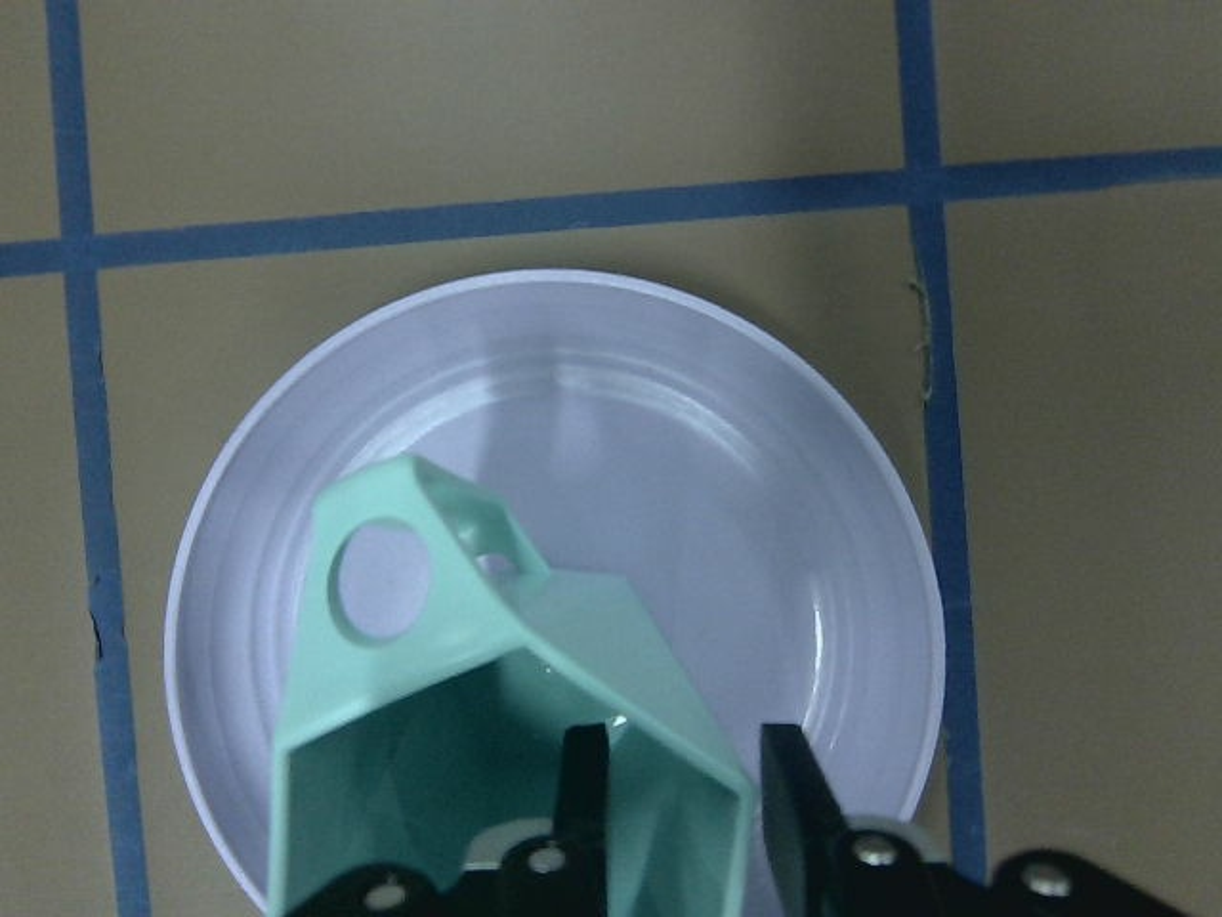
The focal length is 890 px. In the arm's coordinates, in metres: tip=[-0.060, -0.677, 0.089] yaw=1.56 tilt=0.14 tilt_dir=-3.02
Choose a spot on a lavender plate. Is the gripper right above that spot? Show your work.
Lavender plate: pixel (766, 461)
Spot straight below the gripper: (683, 768)
Gap right in the image ~ 0.027 m
Gap up in the image ~ 0.058 m
Image right, in the arm's axes = (cos(yaw), sin(yaw)) = (cos(1.56), sin(1.56)) = (0.011, 1.000)
Image up, in the arm's axes = (-sin(yaw), cos(yaw)) = (-1.000, 0.011)
Move = gap right * image right + gap up * image up = 0.027 * (0.011, 1.000) + 0.058 * (-1.000, 0.011) = (-0.058, 0.028) m
Goal = tip + move = (-0.060, -0.677) + (-0.058, 0.028) = (-0.118, -0.649) m
Length of the move = sqrt((-0.058)**2 + 0.028**2) = 0.064 m
Lined up (within 0.02 m)? 0.064 >= 0.02, so no
